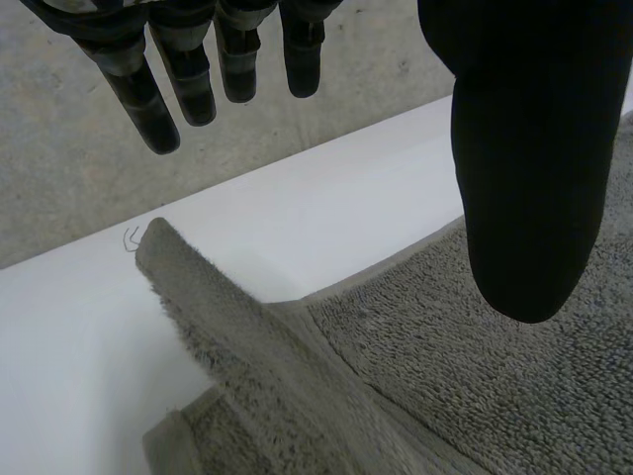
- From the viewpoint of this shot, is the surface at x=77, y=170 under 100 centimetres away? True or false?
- true
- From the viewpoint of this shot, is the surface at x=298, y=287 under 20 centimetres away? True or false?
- false
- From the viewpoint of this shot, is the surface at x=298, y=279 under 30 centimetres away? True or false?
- false
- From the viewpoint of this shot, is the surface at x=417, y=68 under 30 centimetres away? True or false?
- false
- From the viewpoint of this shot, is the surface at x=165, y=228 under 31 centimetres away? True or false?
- false
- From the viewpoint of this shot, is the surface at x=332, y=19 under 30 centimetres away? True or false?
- false
